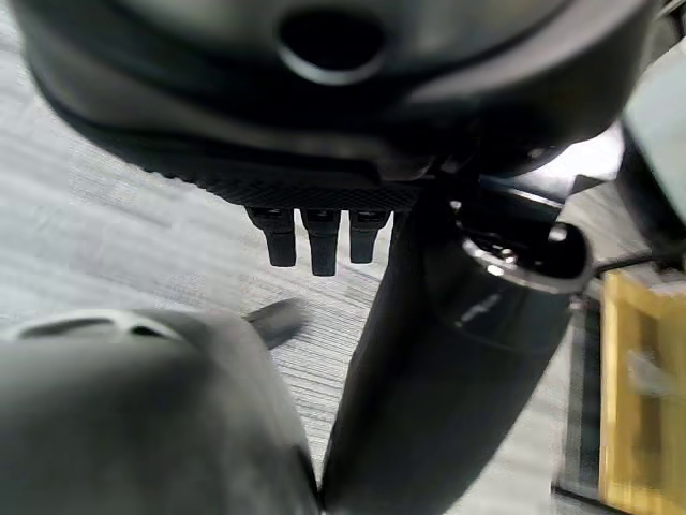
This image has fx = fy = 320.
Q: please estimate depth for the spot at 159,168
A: 2.6 inches
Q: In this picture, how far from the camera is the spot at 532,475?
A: 28.4 inches
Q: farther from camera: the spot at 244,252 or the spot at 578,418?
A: the spot at 578,418
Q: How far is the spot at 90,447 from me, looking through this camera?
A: 2.6 inches
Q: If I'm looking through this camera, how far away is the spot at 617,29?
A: 1.6 inches
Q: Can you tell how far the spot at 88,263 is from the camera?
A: 19.1 inches
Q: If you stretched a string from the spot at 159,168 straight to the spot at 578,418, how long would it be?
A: 40.4 inches
